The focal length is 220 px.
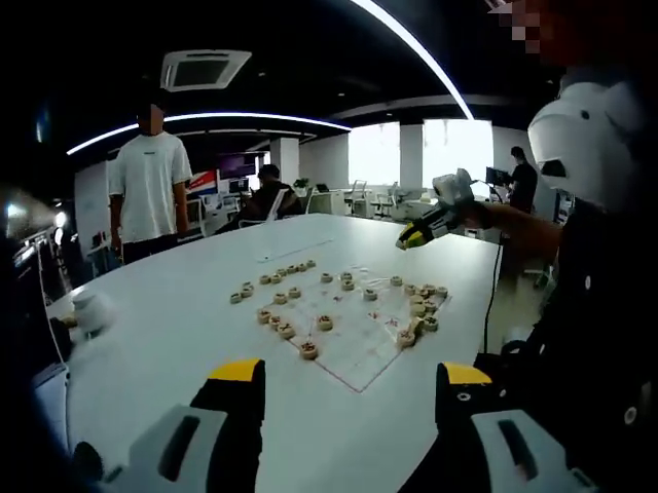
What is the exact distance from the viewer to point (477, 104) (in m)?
2.574

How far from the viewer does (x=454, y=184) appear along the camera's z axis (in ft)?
1.237

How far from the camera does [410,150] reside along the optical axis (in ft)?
13.826

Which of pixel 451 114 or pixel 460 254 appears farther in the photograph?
pixel 451 114

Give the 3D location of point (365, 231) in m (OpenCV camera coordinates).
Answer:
(0.090, -0.145, 0.934)

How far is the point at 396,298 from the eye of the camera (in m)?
0.414

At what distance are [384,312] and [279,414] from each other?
0.799ft

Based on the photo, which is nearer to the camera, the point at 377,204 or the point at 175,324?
the point at 175,324

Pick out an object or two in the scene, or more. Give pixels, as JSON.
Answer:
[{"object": "white tabletop", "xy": [165, 339]}]

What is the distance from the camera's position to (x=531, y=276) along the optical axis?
2.104m

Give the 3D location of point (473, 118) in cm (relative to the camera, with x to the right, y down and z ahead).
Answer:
(254.4, -290.0, 299.0)

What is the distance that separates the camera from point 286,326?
31.9 centimetres

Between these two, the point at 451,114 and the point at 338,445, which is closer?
the point at 338,445

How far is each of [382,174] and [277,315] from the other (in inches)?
199.54

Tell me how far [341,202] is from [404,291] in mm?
4063

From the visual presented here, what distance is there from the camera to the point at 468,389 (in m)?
0.073

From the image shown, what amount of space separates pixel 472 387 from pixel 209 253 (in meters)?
0.861

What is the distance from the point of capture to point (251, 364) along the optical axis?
0.318 feet
